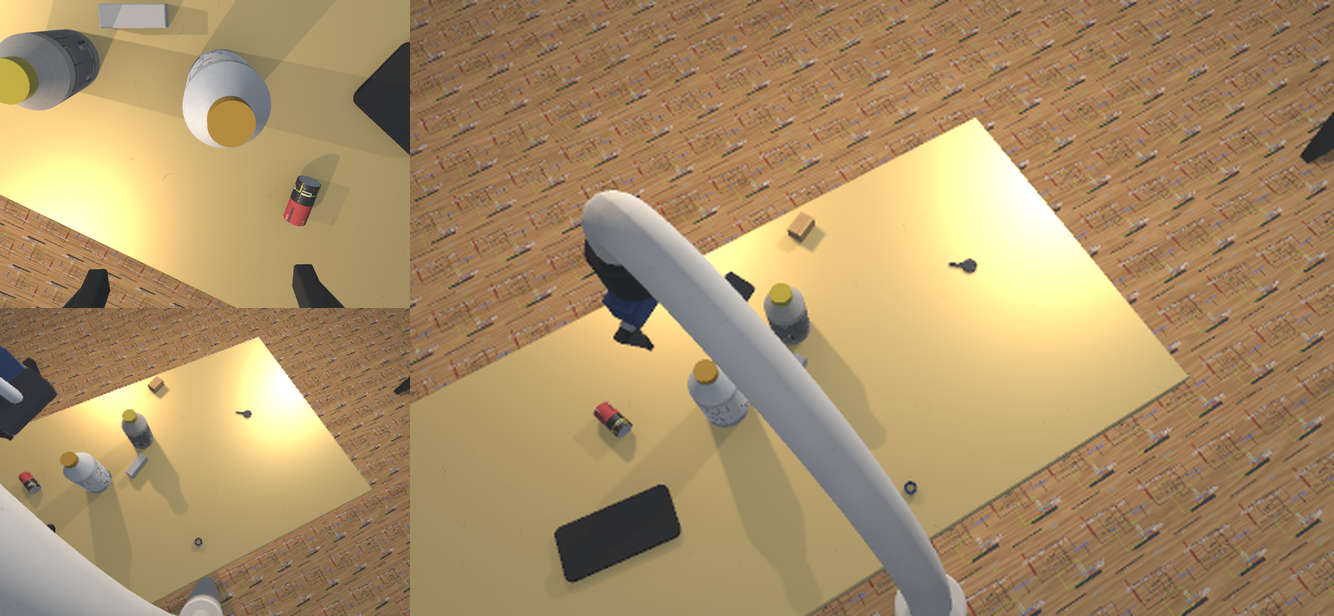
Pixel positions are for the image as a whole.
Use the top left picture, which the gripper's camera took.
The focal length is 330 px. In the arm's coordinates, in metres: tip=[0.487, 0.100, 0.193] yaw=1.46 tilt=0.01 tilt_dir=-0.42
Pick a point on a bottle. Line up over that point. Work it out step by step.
Bottle: at (225, 100)
Where the gripper would land: (201, 121)
Error right in the image: about 0.016 m
Error up in the image: about 0.055 m
Image right, in the arm's axes = (cos(yaw), sin(yaw)) = (cos(1.46), sin(1.46)) = (0.111, 0.994)
Image up, in the arm's axes = (-sin(yaw), cos(yaw)) = (-0.994, 0.111)
Move = error right * image right + error up * image up = 0.016 * (0.111, 0.994) + 0.055 * (-0.994, 0.111) = (-0.053, 0.022) m
Goal = tip + move = (0.487, 0.100) + (-0.053, 0.022) = (0.434, 0.122) m
Distance to move = sqrt((-0.053)^2 + 0.022^2) = 0.057 m
Lined up already (within 0.02 m)? 0.057 >= 0.02, so no
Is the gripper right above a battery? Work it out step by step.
Battery: at (301, 200)
Where the gripper would land: (201, 121)
Error right in the image: about 0.106 m
Error up in the image: about -0.082 m
Image right, in the arm's axes = (cos(yaw), sin(yaw)) = (cos(1.46), sin(1.46)) = (0.111, 0.994)
Image up, in the arm's axes = (-sin(yaw), cos(yaw)) = (-0.994, 0.111)
Move = error right * image right + error up * image up = 0.106 * (0.111, 0.994) + (-0.082) * (-0.994, 0.111) = (0.093, 0.096) m
Goal = tip + move = (0.487, 0.100) + (0.093, 0.096) = (0.580, 0.196) m
Distance to move = sqrt(0.093^2 + 0.096^2) = 0.134 m
Lined up (within 0.02 m)? 0.134 >= 0.02, so no
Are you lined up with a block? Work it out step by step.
Block: at (133, 15)
Where the gripper would land: (201, 121)
Error right in the image: about -0.056 m
Error up in the image: about 0.103 m
Image right, in the arm's axes = (cos(yaw), sin(yaw)) = (cos(1.46), sin(1.46)) = (0.111, 0.994)
Image up, in the arm's axes = (-sin(yaw), cos(yaw)) = (-0.994, 0.111)
Move = error right * image right + error up * image up = -0.056 * (0.111, 0.994) + 0.103 * (-0.994, 0.111) = (-0.109, -0.044) m
Goal = tip + move = (0.487, 0.100) + (-0.109, -0.044) = (0.378, 0.056) m
Distance to move = sqrt((-0.109)^2 + (-0.044)^2) = 0.118 m
Lined up (within 0.02 m)? 0.118 >= 0.02, so no
